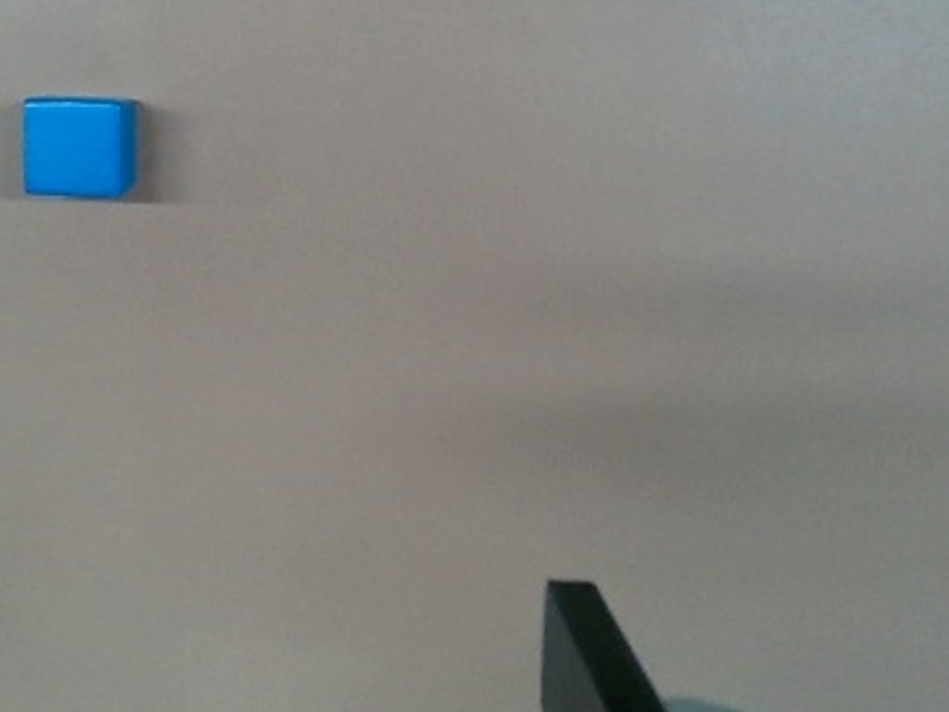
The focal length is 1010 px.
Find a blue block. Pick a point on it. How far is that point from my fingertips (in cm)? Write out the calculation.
Where the fingertips would meet: at (258, 606), depth ≈ 16.4 cm
Blue block: at (76, 136), depth ≈ 51.4 cm
Forward = object depth - fingertip depth = 51.4 - 16.4 = 35.0 cm
Right of the fingertips ≈ -11.5 cm
Down from the fingertips ≈ -11.2 cm
Total distance = √(forward² + right² + down²) = √(35.0² + (-11.5)² + (-11.2)²) = 38.5 cm
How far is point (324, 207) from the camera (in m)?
0.572
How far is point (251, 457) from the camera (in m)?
0.599
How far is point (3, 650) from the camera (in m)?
0.619
